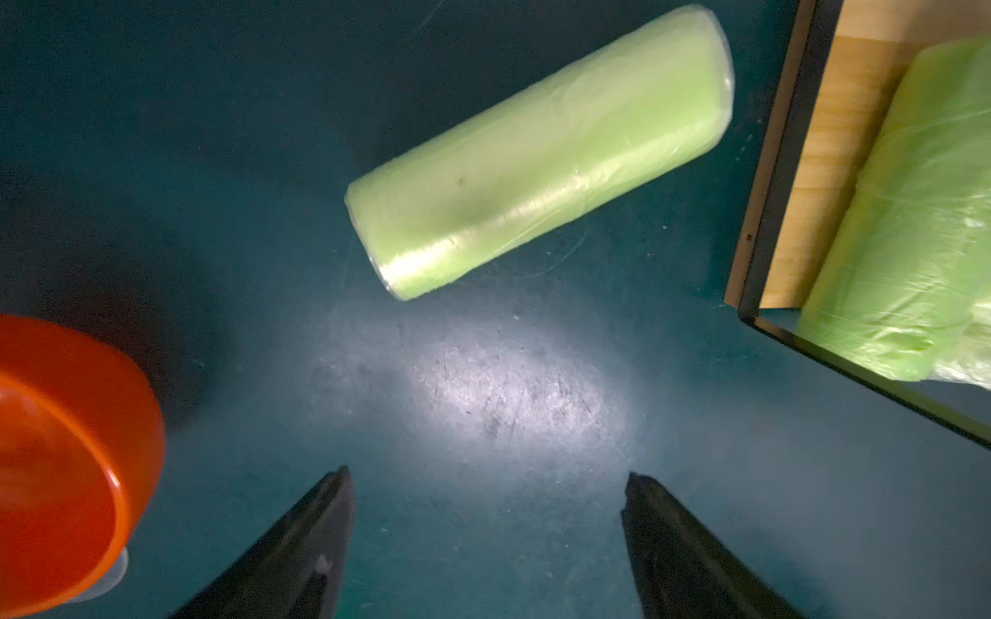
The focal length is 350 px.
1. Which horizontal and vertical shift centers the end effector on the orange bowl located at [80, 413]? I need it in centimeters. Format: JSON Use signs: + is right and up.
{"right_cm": -13.3, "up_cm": 0.6}
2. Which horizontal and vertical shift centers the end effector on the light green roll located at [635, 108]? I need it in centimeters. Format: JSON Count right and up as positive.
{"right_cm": 4.9, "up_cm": 8.9}
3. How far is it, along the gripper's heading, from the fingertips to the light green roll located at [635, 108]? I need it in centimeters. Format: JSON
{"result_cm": 7.1}
